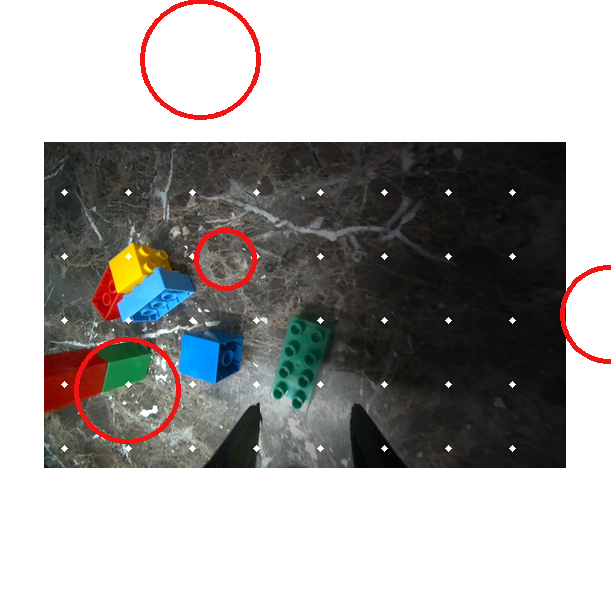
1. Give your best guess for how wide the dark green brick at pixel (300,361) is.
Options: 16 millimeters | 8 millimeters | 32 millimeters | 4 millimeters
32 millimeters
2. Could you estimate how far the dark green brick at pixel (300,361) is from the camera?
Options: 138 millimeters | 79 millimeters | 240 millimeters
138 millimeters
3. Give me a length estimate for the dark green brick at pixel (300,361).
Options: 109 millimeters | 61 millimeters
61 millimeters
